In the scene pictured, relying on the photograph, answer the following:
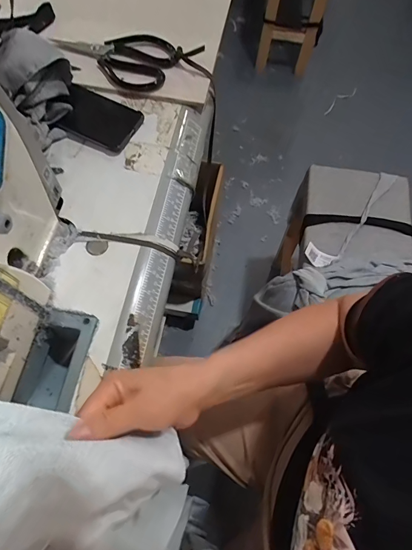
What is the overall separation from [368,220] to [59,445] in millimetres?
748

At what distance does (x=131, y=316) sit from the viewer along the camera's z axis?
1.288 ft

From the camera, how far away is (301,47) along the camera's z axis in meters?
1.493

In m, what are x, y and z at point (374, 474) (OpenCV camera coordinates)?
(0.117, 0.138, 0.240)

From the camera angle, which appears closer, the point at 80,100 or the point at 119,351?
the point at 119,351

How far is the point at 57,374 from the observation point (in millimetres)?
437

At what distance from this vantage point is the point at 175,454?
0.985 feet

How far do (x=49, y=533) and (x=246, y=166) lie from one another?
4.569 feet

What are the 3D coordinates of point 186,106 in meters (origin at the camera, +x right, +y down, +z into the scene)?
(-0.028, -0.241, 0.513)

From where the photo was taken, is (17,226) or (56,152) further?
(56,152)

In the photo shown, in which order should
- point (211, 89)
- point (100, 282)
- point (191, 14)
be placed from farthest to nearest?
point (191, 14), point (211, 89), point (100, 282)

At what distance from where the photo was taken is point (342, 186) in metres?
0.878

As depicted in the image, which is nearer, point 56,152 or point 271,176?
point 56,152

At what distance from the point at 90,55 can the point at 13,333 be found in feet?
1.403

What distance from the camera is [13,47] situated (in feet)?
1.409

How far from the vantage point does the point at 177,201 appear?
0.463m

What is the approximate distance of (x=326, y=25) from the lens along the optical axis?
1320 millimetres

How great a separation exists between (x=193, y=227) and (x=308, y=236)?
0.395 meters

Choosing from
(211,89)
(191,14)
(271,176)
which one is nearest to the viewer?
(211,89)

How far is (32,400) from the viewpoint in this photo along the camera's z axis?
39.5cm

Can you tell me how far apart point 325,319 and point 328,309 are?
1.3cm

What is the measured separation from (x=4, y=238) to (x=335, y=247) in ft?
2.084

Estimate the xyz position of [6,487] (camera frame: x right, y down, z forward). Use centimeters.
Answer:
(-12.9, 13.8, 22.7)
